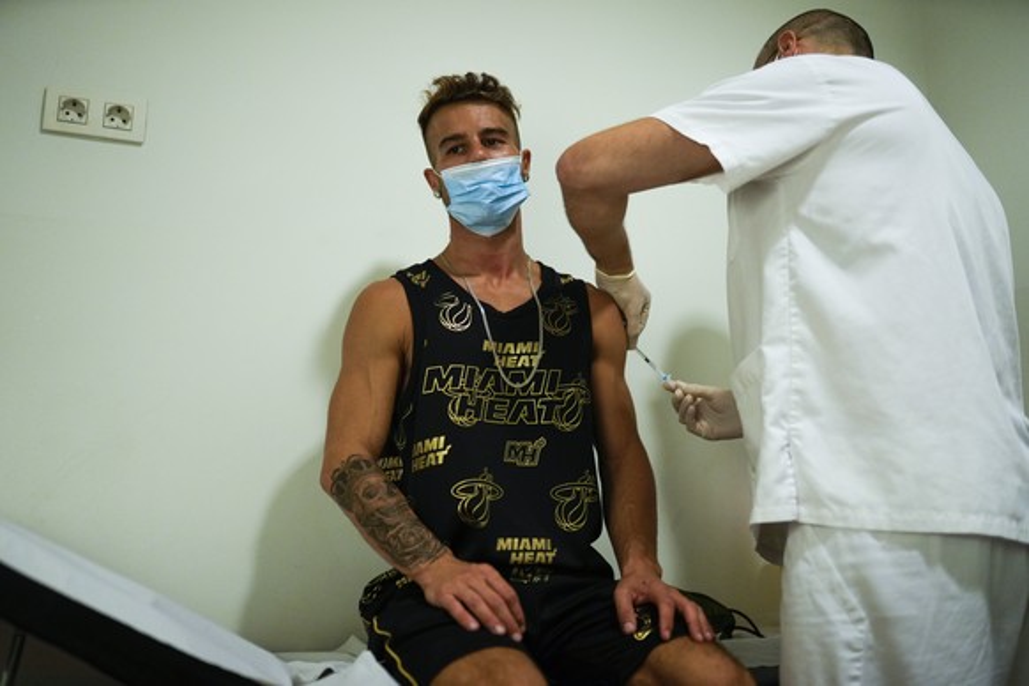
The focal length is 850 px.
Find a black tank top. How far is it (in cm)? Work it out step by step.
Location: (499, 426)
Opposite edges: (439, 267), (531, 579)
Apparent size = sqrt((531 - 439)^2 + (579 - 267)^2) = 325 px
Physical size ≈ 45.6 cm
Distance from the camera = focal length * physical size / apparent size = 850 * 45.6 / 325 = 119.3 cm
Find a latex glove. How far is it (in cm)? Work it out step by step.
Location: (628, 299)
Opposite edges: (616, 274), (642, 331)
Apparent size = sqrt((642 - 616)^2 + (331 - 274)^2) = 63 px
Physical size ≈ 9.9 cm
Distance from the camera = focal length * physical size / apparent size = 850 * 9.9 / 63 = 133.6 cm
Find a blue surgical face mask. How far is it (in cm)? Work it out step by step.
Location: (485, 193)
Opposite edges: (448, 209), (522, 179)
Apparent size = sqrt((522 - 448)^2 + (209 - 179)^2) = 80 px
Physical size ≈ 12.2 cm
Distance from the camera = focal length * physical size / apparent size = 850 * 12.2 / 80 = 129.6 cm
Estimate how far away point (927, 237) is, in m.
0.975
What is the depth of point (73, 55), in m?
1.380
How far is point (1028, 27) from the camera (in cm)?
155.4
